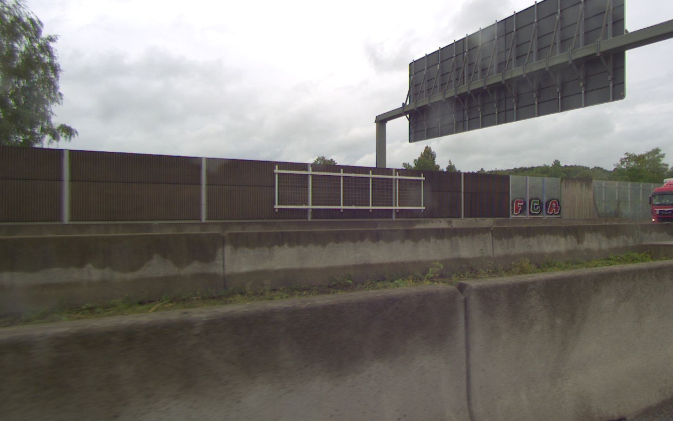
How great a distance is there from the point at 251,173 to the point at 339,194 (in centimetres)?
543

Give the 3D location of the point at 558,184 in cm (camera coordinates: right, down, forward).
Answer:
(1869, -209, 3658)

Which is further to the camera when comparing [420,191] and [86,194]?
[420,191]

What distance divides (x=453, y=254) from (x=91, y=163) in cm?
1894

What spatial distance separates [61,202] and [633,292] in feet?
77.1

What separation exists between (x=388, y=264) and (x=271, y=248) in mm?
2384

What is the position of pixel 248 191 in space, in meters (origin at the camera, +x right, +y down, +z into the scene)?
(-4.84, -1.02, 25.32)

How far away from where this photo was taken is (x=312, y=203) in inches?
1052

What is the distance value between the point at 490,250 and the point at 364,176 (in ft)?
61.3

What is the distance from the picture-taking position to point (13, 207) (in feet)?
68.2

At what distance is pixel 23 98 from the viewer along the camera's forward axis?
35767mm

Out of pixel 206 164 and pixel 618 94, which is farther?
pixel 206 164

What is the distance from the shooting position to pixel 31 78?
3438 centimetres

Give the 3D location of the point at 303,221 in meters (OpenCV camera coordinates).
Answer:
(-1.76, 0.58, 25.03)

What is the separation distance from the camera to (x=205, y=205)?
24377mm

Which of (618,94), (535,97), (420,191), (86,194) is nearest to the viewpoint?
(618,94)

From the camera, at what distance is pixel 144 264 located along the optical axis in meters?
6.96

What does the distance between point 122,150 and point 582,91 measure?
20991 millimetres

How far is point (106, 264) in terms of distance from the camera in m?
6.75

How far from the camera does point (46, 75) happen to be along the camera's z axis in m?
37.4

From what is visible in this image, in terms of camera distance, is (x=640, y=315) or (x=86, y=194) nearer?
(x=640, y=315)

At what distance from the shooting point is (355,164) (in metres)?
28.3

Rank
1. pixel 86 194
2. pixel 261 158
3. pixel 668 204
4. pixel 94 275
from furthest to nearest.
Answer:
pixel 668 204
pixel 261 158
pixel 86 194
pixel 94 275
